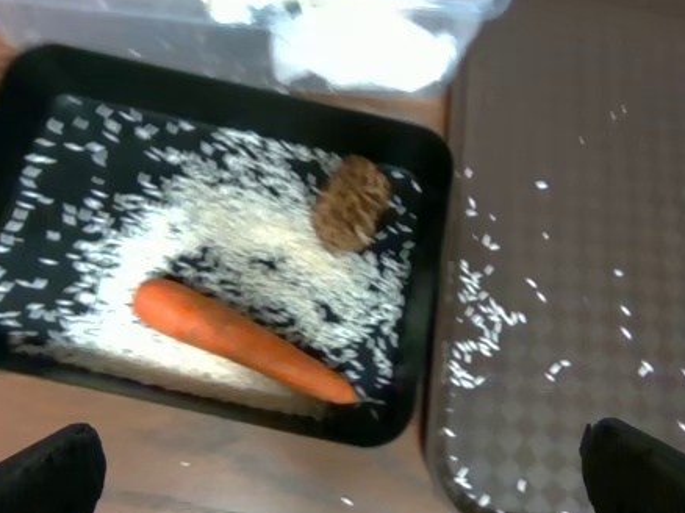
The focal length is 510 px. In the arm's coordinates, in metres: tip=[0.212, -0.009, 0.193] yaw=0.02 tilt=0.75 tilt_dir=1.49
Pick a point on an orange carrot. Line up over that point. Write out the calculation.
Orange carrot: pixel (186, 315)
Going straight down, the gripper lands at: (310, 428)
Offset right in the image ≈ -0.068 m
Offset up in the image ≈ 0.058 m
Image right, in the arm's axes = (cos(yaw), sin(yaw)) = (cos(0.02), sin(0.02)) = (1.000, 0.020)
Image up, in the arm's axes = (-sin(yaw), cos(yaw)) = (-0.020, 1.000)
Move = offset right × image right + offset up × image up = -0.068 × (1.000, 0.020) + 0.058 × (-0.020, 1.000) = (-0.069, 0.057) m
Target = tip + move = (0.212, -0.009) + (-0.069, 0.057) = (0.143, 0.048) m
Distance to move = √((-0.069)² + 0.057²) = 0.089 m
Lined up already (within 0.02 m)? 0.089 ≥ 0.02, so no
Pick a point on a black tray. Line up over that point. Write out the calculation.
Black tray: pixel (53, 71)
Going straight down, the gripper lands at: (310, 428)
Offset right in the image ≈ -0.167 m
Offset up in the image ≈ 0.212 m
Image right, in the arm's axes = (cos(yaw), sin(yaw)) = (cos(0.02), sin(0.02)) = (1.000, 0.020)
Image up, in the arm's axes = (-sin(yaw), cos(yaw)) = (-0.020, 1.000)
Move = offset right × image right + offset up × image up = -0.167 × (1.000, 0.020) + 0.212 × (-0.020, 1.000) = (-0.171, 0.209) m
Target = tip + move = (0.212, -0.009) + (-0.171, 0.209) = (0.041, 0.200) m
Distance to move = √((-0.171)² + 0.209²) = 0.270 m
Lined up already (within 0.02 m)? 0.270 ≥ 0.02, so no
